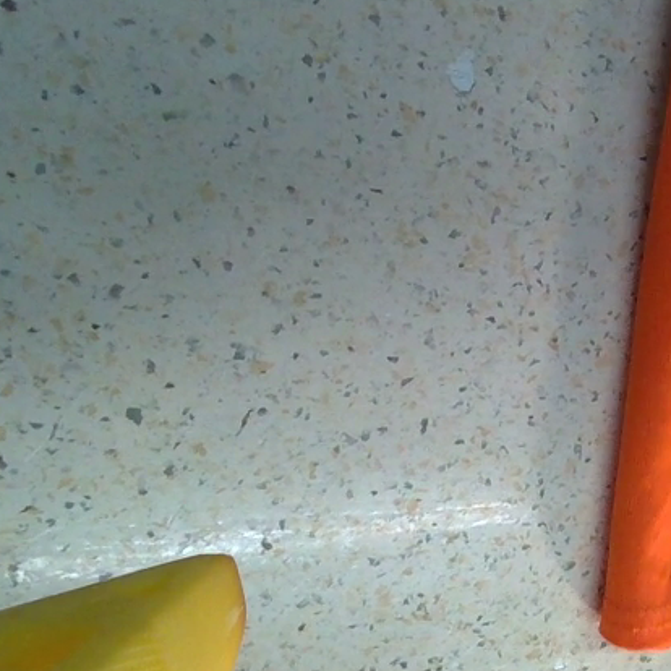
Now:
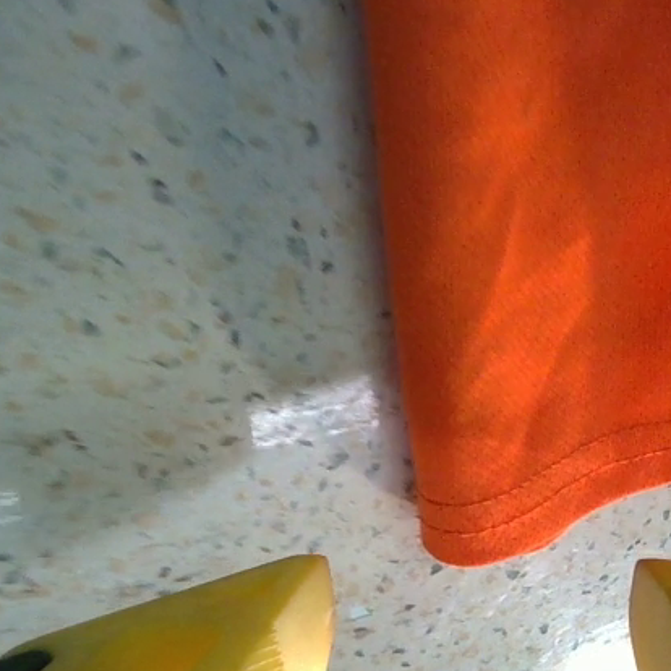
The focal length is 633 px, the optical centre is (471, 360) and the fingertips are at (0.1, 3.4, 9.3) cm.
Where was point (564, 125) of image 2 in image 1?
out of view
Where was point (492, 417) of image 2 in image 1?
[658, 561]
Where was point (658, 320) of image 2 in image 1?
out of view
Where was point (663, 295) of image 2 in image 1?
out of view
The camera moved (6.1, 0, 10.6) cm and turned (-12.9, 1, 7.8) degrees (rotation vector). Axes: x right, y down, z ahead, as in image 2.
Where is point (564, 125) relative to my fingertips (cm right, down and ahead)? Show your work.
In image 1: out of view, so can't triangulate
Depth by eye ≈ 11.2 cm
Right of the camera = (x - centre x) · depth / focal length = (564 - 471) · 11.2 / 633 = 1.6 cm
Down from the camera = (y - centre y) · depth / focal length = (125 - 360) · 11.2 / 633 = -4.2 cm
Offset = (right, down, depth) - fingertips = (1.6, -4.2, 11.2) - (0.1, 3.4, 9.3) = (1.5, -7.6, 1.9) cm
Between the fingers? no
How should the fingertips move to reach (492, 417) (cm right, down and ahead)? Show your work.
In image 1: (658, 561)
Lens distortion: small
Without the rotation = (658, 561) rotated by (12.9, -1, -7.8) degrees = (654, 387)
Shift in x = 654 - 492 = 162 px
Pixels from centre = 654 - 471 = 183 px
Depth = (focal length · move right - pixels from centre · move ahead) / shift = (633 · 6.1 - 183 · 10.6) / 162 = (3861.3 - 1939.8) / 162 = 1921.5 / 162 = 11.9 cm
Right of the camera = (x - centre x) · depth / focal length = (492 - 471) · 11.9 / 633 = 0.4 cm
Down from the camera = (y - centre y) · depth / focal length = (417 - 360) · 11.9 / 633 = 1.1 cm
Offset = (right, down, depth) - fingertips = (0.4, 1.1, 11.9) - (0.1, 3.4, 9.3) = (0.3, -2.3, 2.6) cm
Between the fingers? no
